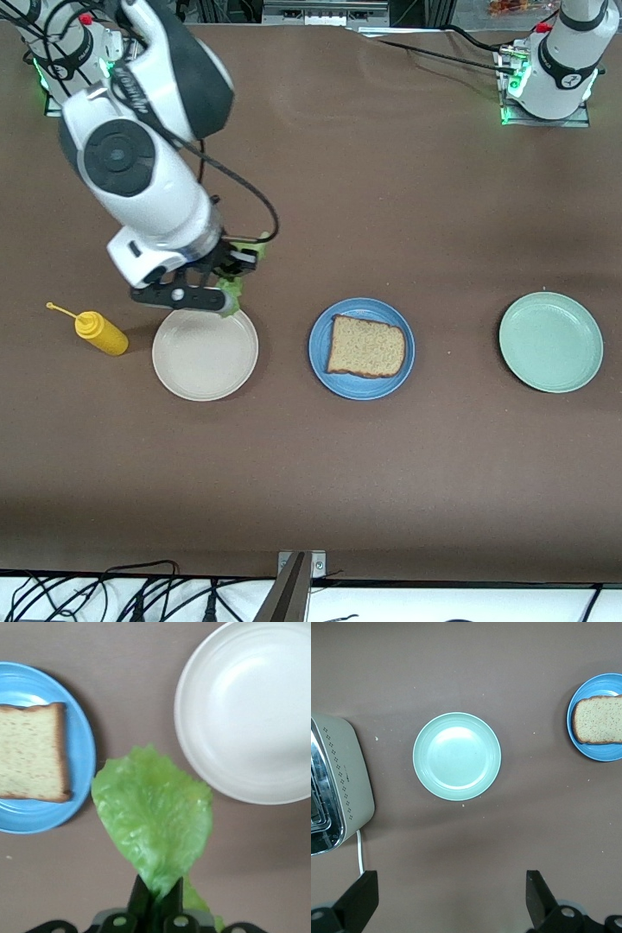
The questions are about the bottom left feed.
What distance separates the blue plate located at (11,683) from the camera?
approximately 38.7 cm
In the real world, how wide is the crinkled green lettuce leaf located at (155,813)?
approximately 4.7 cm
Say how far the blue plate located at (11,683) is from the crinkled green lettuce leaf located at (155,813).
approximately 31.7 cm
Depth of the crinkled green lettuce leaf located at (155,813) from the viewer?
approximately 15.2 cm
